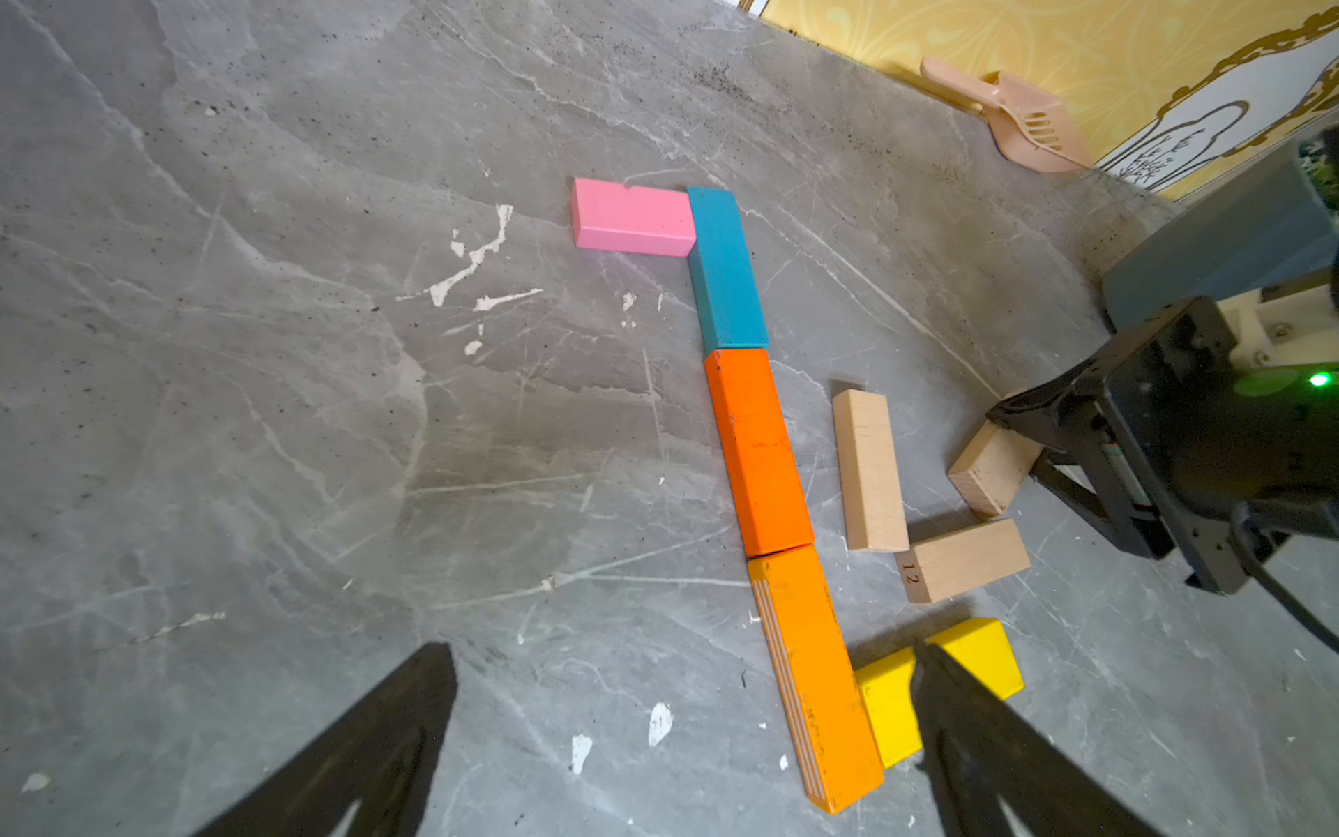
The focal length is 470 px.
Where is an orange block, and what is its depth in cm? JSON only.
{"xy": [839, 759], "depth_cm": 17.8}
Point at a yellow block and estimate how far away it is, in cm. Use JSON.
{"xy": [973, 640], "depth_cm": 21.7}
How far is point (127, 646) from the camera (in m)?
0.13
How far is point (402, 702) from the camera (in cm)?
8.0
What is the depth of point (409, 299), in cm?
19.3
